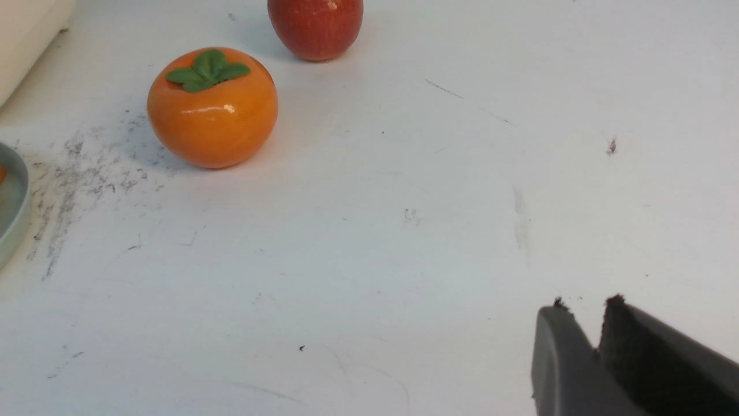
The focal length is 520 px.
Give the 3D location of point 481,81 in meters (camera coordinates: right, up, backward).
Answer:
(0.082, 0.111, -0.429)

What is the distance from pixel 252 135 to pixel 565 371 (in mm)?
284

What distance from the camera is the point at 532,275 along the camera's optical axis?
278mm

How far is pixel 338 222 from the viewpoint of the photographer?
314mm

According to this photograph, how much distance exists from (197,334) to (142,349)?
0.086ft

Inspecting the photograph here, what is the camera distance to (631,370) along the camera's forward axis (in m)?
0.09

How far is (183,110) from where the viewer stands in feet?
1.04

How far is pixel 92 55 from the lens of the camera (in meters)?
0.49

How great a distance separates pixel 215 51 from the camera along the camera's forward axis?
352 mm

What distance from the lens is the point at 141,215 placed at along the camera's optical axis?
0.33 metres

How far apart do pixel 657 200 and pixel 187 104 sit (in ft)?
0.95

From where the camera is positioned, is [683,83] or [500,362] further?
[683,83]

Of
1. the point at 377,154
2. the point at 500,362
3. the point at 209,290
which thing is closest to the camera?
the point at 500,362

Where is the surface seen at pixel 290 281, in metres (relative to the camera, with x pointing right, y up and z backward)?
(-0.049, -0.034, -0.283)

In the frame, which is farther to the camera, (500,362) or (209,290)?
(209,290)

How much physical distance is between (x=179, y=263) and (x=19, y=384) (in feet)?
0.30

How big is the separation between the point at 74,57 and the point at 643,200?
1.625 feet

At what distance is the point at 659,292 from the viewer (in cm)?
26.7

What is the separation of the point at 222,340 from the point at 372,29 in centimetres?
35.8

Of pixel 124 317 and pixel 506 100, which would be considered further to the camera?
pixel 506 100

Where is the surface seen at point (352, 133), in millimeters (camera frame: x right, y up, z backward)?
(-21, 61, -383)

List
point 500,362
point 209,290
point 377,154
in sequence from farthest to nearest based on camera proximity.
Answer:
point 377,154
point 209,290
point 500,362

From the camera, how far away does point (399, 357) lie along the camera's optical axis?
24.6cm
